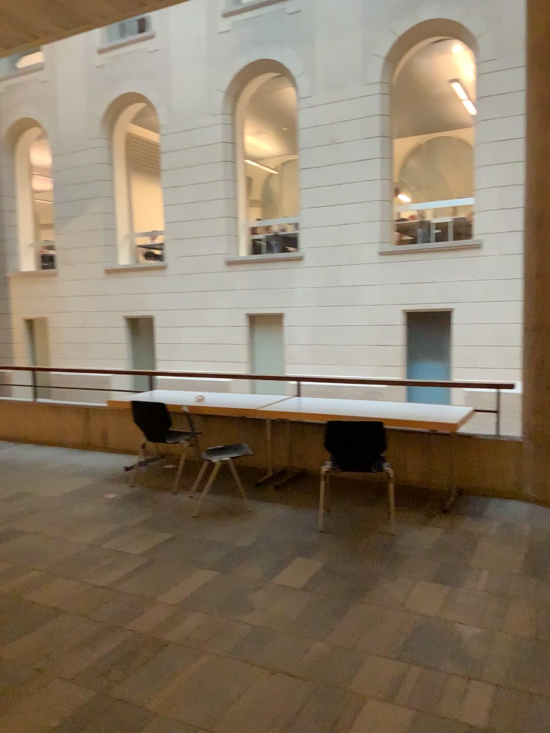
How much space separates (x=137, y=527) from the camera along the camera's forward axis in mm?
4488

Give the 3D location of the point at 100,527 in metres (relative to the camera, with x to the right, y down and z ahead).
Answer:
(-1.30, 1.20, 4.49)

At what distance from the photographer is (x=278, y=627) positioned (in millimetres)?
3039

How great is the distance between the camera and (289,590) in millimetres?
3443

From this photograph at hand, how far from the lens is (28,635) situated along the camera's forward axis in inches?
118

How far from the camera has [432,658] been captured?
2736 millimetres

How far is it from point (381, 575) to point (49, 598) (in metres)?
1.90

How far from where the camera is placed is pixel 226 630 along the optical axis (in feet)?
9.91

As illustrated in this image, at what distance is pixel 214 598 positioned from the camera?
336cm

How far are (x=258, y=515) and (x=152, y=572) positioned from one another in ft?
3.93

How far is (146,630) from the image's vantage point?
3.03 meters

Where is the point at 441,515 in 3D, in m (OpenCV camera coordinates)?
(1.24, 1.14, 4.59)

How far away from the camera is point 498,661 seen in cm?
271

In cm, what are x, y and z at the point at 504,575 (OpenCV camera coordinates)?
(134, 124, 357)
